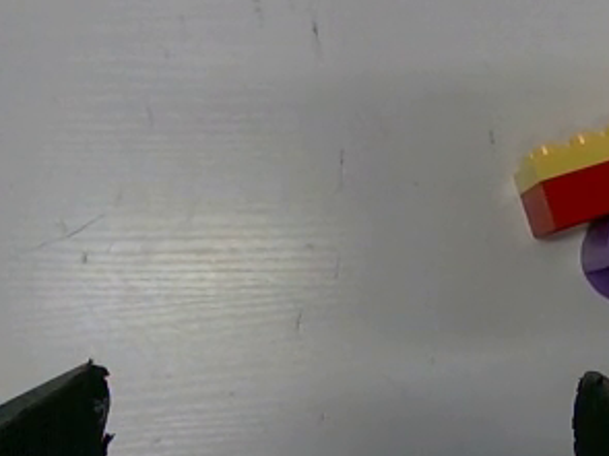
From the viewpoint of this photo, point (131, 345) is 33 centimeters away.
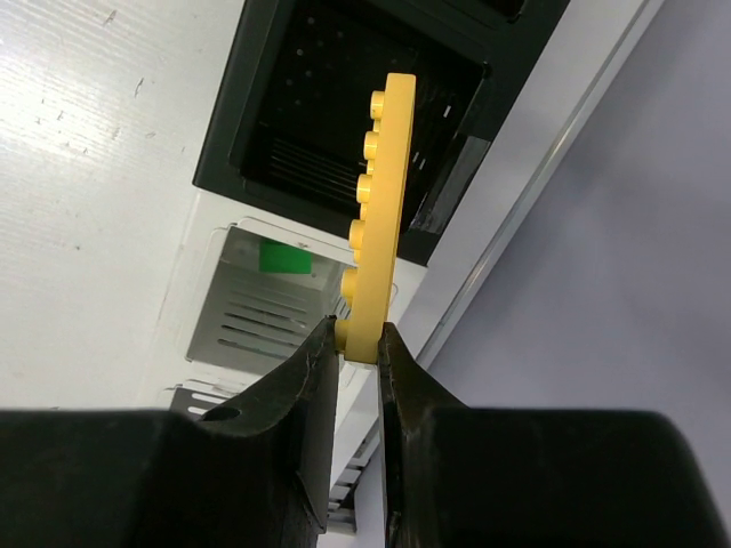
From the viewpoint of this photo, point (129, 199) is 30 centimeters away.
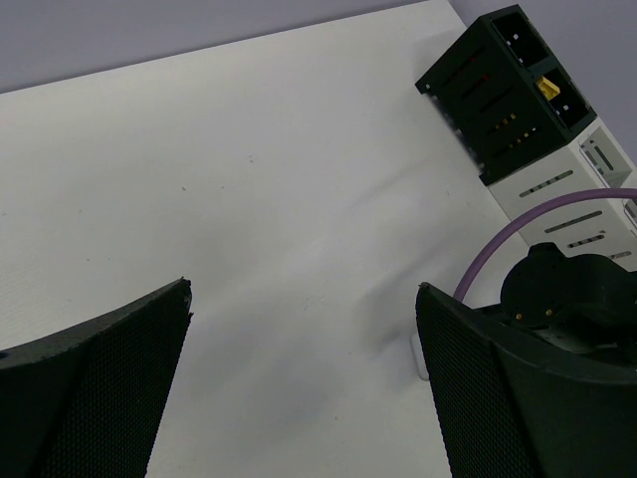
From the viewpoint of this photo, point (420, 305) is 14 centimeters away.
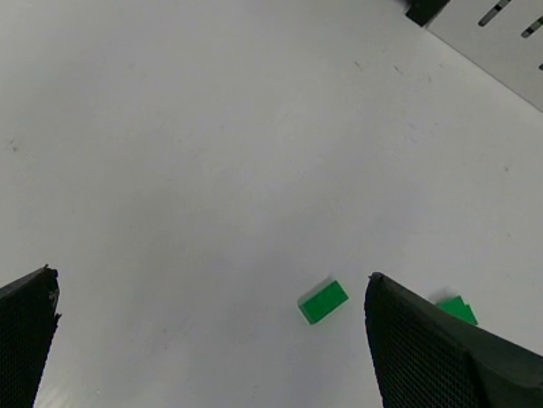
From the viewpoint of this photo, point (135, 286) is 35 centimeters away.
